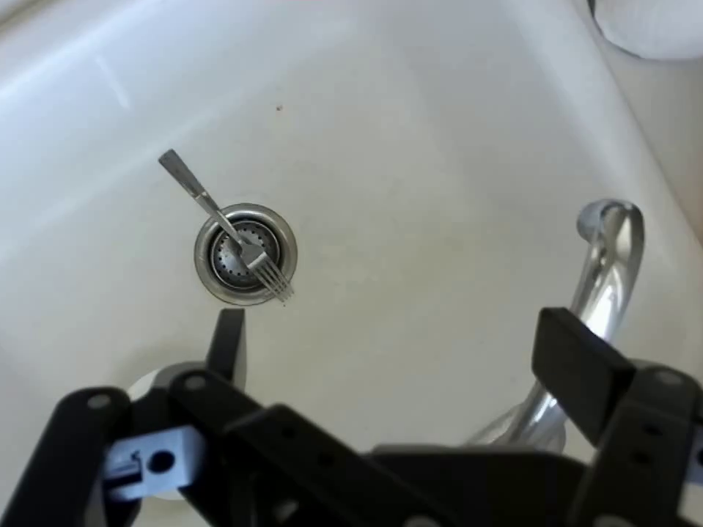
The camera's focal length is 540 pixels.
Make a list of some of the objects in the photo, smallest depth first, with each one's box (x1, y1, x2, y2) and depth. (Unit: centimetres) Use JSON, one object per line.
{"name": "metal sink drain", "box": [194, 204, 297, 306], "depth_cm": 59.3}
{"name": "silver metal fork", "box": [158, 149, 293, 302], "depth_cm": 59.8}

